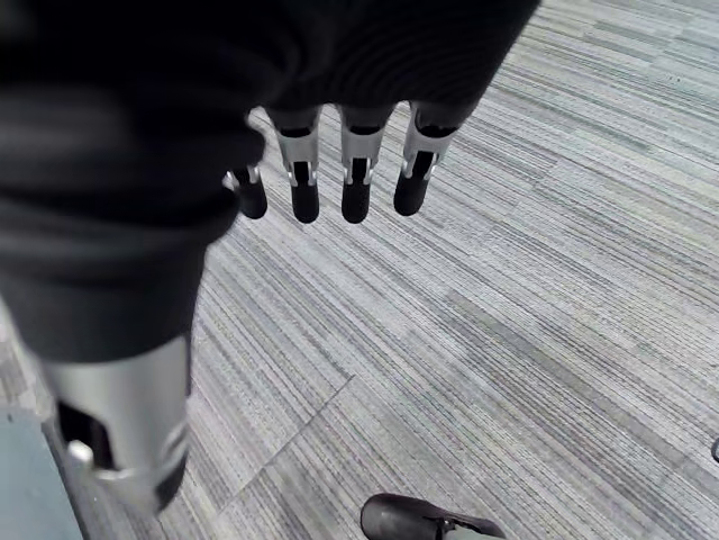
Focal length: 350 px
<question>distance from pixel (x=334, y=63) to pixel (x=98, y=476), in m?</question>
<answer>0.11 metres.</answer>
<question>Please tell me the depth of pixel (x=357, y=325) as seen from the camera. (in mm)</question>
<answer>597 millimetres.</answer>
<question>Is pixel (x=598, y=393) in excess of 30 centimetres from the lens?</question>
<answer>Yes.</answer>
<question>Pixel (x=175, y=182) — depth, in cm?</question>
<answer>6 centimetres.</answer>
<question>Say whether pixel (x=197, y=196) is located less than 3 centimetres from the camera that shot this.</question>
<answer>No.</answer>
